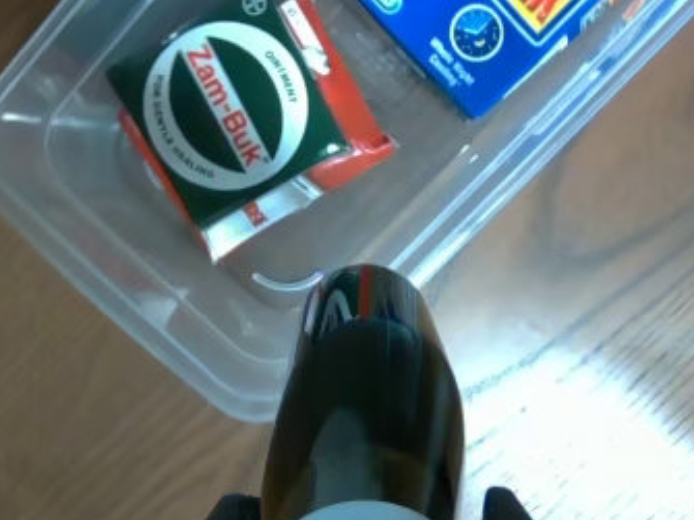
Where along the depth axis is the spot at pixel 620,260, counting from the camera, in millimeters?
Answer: The spot at pixel 620,260 sits about 304 mm away.
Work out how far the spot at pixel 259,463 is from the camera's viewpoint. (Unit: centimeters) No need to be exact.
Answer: The spot at pixel 259,463 sits about 31 cm away.
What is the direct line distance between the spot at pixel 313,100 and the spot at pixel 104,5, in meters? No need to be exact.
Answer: ~0.07 m
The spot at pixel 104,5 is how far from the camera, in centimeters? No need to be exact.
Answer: It's roughly 20 cm from the lens.
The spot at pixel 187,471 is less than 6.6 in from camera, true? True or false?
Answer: False
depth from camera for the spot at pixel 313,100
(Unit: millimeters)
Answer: The spot at pixel 313,100 sits about 230 mm away.
